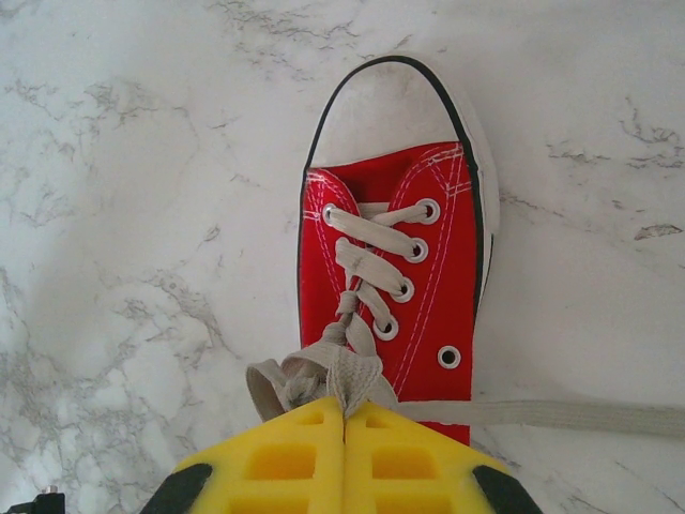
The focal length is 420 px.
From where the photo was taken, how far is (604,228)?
167 millimetres

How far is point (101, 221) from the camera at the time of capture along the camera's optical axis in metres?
0.315

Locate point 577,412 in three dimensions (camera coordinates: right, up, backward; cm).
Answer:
(9.1, -5.9, -16.2)

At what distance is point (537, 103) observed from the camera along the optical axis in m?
0.185

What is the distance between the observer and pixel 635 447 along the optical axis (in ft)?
0.500

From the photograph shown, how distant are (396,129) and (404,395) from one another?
0.100 meters

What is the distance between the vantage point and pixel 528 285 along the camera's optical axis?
6.94 inches

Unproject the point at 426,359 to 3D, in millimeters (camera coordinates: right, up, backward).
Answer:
(30, -35, -151)

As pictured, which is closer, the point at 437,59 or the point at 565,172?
the point at 565,172

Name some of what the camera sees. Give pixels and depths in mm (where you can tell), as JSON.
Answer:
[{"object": "bunched white flat lace", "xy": [322, 369]}, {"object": "red canvas sneaker", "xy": [435, 289], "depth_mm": 155}]

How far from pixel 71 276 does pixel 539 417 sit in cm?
33.1

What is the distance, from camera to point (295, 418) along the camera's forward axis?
0.266ft

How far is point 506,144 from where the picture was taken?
0.188 meters

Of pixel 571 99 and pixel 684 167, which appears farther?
pixel 571 99

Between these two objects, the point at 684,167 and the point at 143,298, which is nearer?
the point at 684,167

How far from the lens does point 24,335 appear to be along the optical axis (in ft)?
1.118

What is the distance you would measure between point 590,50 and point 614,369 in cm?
13.2

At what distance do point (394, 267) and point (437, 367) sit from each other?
3.9cm
